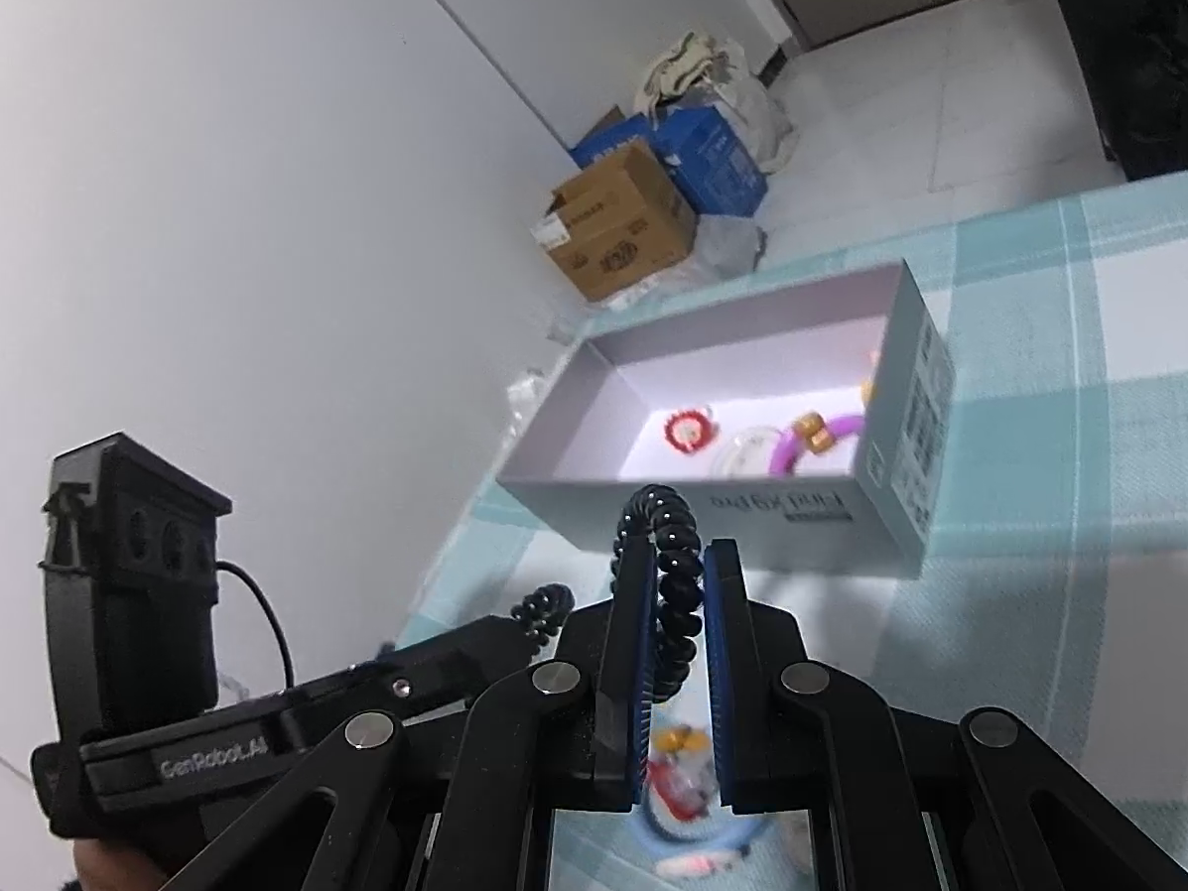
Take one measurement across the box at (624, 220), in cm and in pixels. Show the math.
Physical size ≈ 28.9 cm
Opposite edges: (558, 267), (673, 186)
Apparent size = √((673 − 558)² + (267 − 186)²) = 141 px
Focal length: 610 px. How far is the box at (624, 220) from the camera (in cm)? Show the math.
Distance from the camera = focal length × physical size / apparent size = 610 × 28.9 / 141 = 125.0 cm
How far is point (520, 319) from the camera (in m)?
1.257
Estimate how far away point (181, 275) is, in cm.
73.6
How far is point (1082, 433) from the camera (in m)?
0.185
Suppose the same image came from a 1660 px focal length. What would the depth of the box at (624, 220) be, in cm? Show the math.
Distance from the camera = focal length × physical size / apparent size = 1660 × 28.9 / 141 = 340.2 cm
